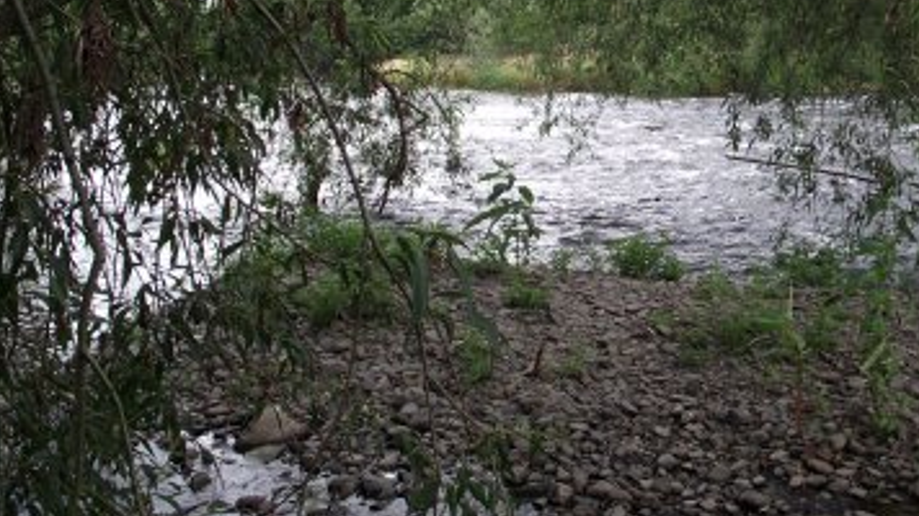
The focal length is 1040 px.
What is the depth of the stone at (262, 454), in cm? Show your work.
Endpoints: (244, 454), (286, 448)
Real size: about 19.1 cm
Size in the image = sqrt((286 - 244)^2 + (454 - 448)^2) = 42 px
Distance = focal length * real size / size in the image = 1040 * 19.1 / 42 = 473.0 cm
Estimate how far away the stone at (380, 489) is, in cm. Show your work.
Endpoints: (359, 487), (396, 487)
Real size: about 15.5 cm
Size in the image = 396 - 359 = 37 px
Distance = focal length * real size / size in the image = 1040 * 15.5 / 37 = 435.7 cm
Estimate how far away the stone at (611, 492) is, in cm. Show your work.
Endpoints: (586, 487), (630, 496)
Real size: about 18.1 cm
Size in the image = sqrt((630 - 586)^2 + (496 - 487)^2) = 45 px
Distance = focal length * real size / size in the image = 1040 * 18.1 / 45 = 418.3 cm
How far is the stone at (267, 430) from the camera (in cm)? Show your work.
Endpoints: (241, 432), (306, 432)
Real size: about 30.0 cm
Size in the image = 306 - 241 = 65 px
Distance = focal length * real size / size in the image = 1040 * 30.0 / 65 = 480.0 cm
